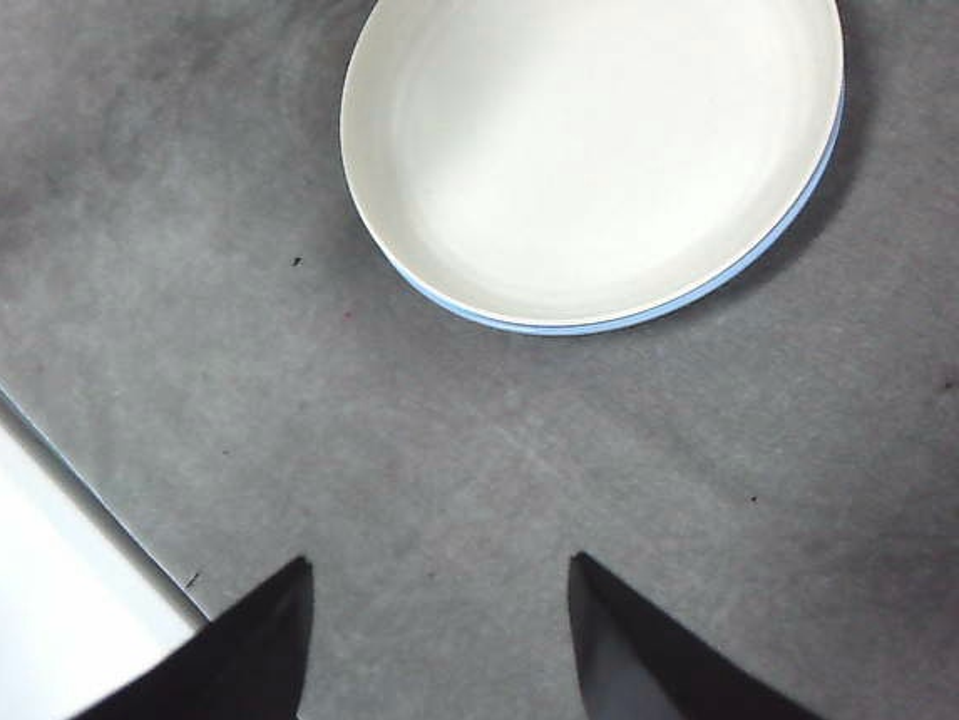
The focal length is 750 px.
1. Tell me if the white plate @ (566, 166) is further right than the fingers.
Yes.
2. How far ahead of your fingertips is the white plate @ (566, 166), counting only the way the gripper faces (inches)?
Close to 9.4in.
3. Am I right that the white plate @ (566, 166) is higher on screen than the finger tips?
Yes.
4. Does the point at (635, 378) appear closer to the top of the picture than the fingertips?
Yes.
